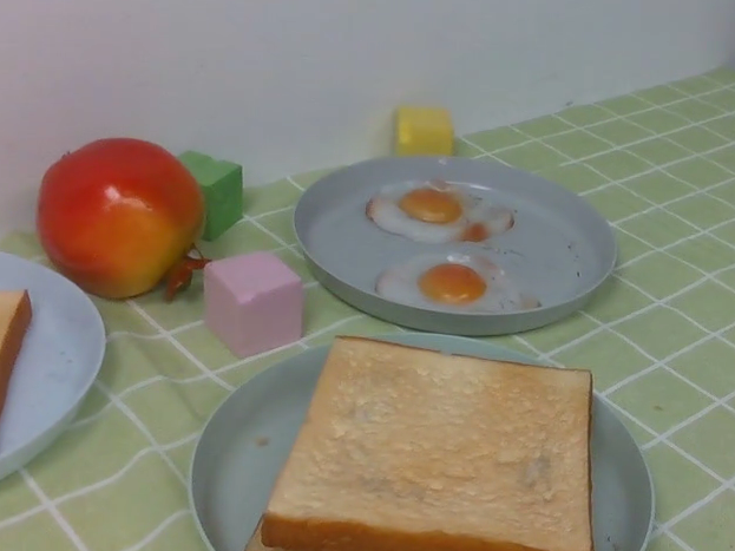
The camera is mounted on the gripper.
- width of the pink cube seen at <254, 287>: 4.6 centimeters
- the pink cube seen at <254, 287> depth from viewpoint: 50.1 centimeters
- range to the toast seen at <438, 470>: 39.5 centimeters
